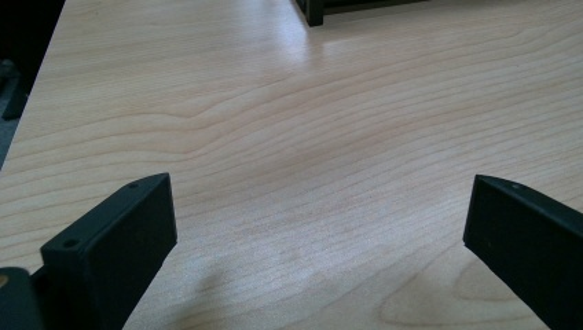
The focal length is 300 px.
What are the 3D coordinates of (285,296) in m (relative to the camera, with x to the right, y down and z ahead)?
(-0.002, 0.046, 0.104)

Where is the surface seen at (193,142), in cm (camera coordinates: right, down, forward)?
(-4.9, -1.1, 14.8)

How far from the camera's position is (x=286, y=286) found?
0.11 meters

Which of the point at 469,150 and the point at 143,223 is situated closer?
the point at 143,223

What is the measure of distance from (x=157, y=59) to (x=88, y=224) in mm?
160

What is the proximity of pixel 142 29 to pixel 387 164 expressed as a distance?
199mm

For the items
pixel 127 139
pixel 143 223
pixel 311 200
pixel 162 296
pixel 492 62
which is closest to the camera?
pixel 143 223

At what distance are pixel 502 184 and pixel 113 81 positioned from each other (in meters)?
0.20

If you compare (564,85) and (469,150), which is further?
(564,85)

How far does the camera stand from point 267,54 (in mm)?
191

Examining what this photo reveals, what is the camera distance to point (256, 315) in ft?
0.33

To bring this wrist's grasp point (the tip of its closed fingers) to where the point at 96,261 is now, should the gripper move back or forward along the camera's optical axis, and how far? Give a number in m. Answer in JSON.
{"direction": "back", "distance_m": 0.055}

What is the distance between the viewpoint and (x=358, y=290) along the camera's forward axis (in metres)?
0.10

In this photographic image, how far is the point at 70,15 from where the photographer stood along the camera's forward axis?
0.23 metres

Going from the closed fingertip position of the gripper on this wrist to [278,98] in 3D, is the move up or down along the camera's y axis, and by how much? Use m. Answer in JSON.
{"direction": "up", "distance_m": 0.044}

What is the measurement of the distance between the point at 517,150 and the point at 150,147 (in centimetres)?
17.5

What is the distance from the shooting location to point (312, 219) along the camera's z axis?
121 mm

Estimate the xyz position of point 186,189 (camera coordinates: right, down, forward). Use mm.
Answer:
(-47, 11, 132)

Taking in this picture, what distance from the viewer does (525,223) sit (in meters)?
0.07

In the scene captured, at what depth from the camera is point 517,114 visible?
15.1 cm

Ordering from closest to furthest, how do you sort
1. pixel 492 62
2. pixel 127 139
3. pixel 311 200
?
pixel 311 200 < pixel 127 139 < pixel 492 62

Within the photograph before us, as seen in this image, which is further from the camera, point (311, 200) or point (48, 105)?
point (48, 105)

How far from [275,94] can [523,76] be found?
14.1 cm

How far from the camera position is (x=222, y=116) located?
15.9 cm

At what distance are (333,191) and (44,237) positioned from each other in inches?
4.73

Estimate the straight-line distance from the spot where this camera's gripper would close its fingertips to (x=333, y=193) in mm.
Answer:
17

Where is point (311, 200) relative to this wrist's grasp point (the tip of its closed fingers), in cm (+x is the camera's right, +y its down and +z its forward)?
(-0.1, 0.7, 1.3)
